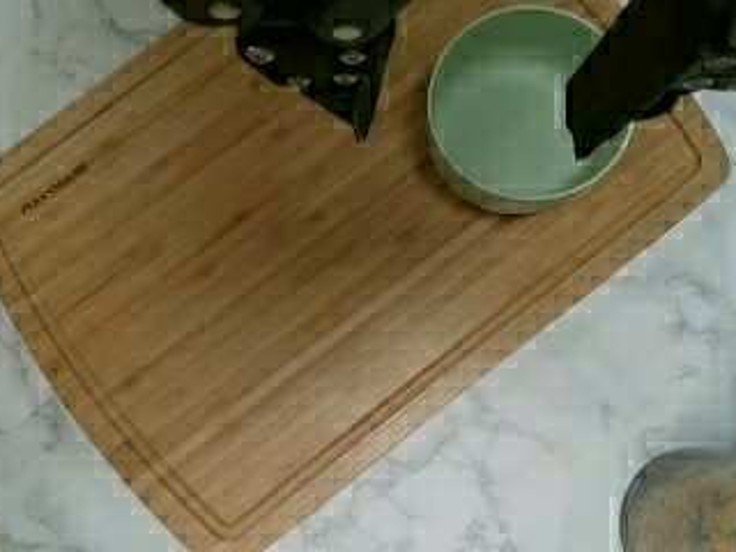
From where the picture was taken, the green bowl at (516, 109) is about 0.450 meters away.
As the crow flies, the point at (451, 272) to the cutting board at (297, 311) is 0.098 meters.
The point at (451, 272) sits 0.441 meters from the camera.
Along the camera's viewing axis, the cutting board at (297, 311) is 0.435 meters out.
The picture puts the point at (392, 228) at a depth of 0.445 meters.
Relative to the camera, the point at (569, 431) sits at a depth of 0.439 meters.
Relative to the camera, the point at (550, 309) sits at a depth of 0.441 meters.
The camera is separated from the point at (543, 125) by 0.449 meters.
